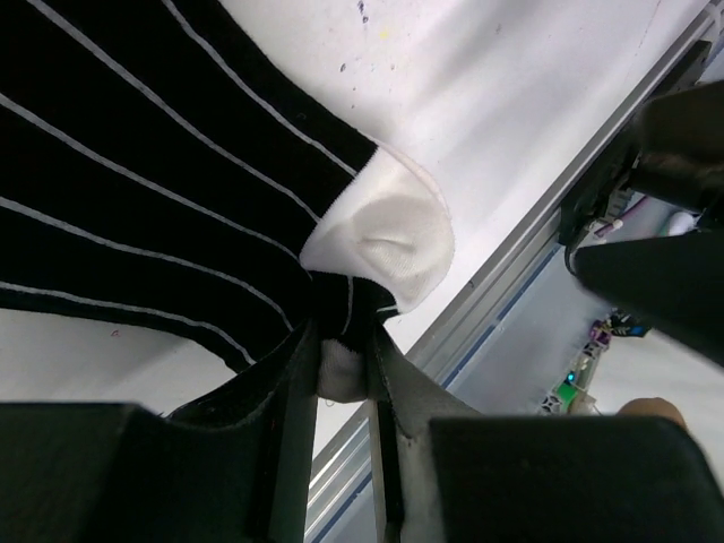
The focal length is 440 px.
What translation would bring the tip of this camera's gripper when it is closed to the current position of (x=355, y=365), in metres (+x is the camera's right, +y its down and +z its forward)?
(0.005, 0.010, -0.014)

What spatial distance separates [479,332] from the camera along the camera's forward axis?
0.326 m

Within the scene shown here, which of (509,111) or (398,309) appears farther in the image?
(509,111)

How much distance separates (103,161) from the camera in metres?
0.096

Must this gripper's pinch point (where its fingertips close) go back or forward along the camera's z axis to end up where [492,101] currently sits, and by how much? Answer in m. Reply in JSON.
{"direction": "forward", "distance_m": 0.048}

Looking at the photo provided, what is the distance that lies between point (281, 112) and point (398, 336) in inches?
6.06

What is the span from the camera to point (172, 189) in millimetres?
110

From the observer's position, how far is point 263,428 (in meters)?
0.063

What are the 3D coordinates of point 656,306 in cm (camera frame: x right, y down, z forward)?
(8.3, 0.9, 12.3)

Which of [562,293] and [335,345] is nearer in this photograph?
[335,345]

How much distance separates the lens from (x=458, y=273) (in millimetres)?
259

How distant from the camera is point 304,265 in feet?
0.453

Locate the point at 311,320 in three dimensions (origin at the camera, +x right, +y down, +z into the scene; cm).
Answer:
(-1.5, 1.4, 13.8)

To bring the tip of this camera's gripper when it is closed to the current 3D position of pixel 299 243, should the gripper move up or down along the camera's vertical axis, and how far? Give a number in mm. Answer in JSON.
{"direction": "up", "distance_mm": 27}

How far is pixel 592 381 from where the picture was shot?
34.08 inches

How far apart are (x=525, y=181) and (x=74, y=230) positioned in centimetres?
23.6

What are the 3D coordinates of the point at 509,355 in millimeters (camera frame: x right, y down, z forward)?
(143, 78, 422)

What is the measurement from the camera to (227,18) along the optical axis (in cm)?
10.1

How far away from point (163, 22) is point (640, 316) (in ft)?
0.461

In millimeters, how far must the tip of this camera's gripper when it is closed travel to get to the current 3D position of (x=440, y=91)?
97

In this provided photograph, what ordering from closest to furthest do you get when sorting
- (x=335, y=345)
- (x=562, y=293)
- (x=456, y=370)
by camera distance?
(x=335, y=345)
(x=456, y=370)
(x=562, y=293)

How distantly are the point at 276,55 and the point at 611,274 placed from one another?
113mm

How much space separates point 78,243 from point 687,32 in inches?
17.03

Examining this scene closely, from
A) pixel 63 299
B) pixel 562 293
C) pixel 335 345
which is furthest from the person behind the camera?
pixel 562 293

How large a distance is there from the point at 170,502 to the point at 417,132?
0.158 meters

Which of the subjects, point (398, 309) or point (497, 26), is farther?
point (497, 26)

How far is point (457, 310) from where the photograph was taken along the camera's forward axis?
0.933ft
